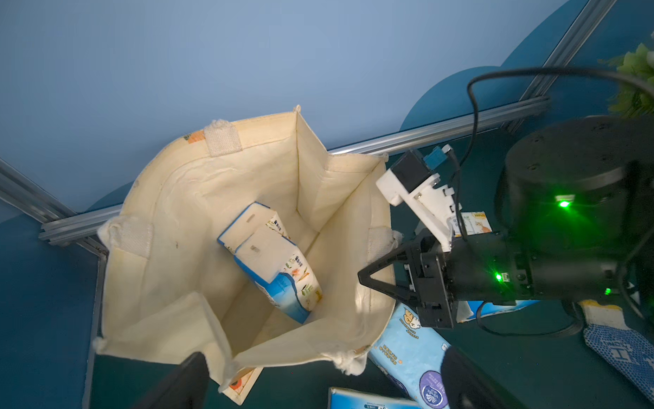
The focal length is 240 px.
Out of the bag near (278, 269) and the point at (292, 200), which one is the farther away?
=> My answer is the point at (292, 200).
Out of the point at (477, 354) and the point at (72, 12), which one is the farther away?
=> The point at (477, 354) is further away.
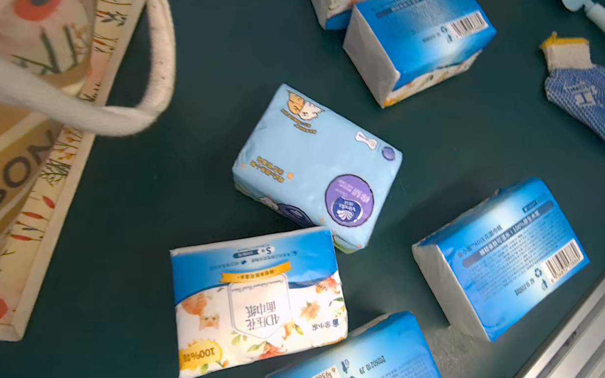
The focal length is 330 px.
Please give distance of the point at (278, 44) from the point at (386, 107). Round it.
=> It's about 14 cm.
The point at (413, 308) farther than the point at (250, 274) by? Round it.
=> Depth difference is 8 cm.
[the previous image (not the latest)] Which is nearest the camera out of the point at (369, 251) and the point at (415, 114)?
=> The closer one is the point at (369, 251).
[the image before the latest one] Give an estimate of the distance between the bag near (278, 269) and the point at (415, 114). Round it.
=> That's roughly 52 cm.
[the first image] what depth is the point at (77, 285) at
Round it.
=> 43 cm, roughly.
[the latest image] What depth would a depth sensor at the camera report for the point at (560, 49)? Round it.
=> Close to 42 cm.
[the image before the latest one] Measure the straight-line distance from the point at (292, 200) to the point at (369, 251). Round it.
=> Straight line: 19 cm.
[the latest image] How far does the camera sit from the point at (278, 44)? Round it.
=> Roughly 39 cm.
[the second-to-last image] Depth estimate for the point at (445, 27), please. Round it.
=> Looks like 48 cm.
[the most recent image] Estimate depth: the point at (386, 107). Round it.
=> Maybe 38 cm.
